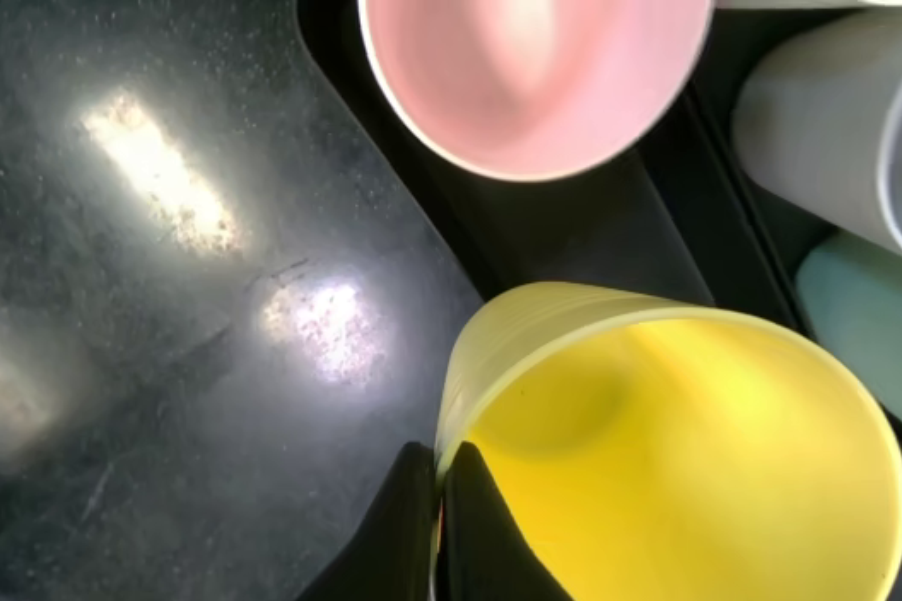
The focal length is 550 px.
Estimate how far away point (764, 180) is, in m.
0.20
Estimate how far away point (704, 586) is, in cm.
12.6
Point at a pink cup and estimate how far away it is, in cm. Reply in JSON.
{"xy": [528, 84], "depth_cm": 19.5}
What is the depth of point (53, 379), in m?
0.23
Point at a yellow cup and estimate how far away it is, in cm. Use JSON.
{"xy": [684, 437], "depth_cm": 14.5}
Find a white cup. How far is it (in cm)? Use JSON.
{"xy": [851, 111], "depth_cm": 14.4}
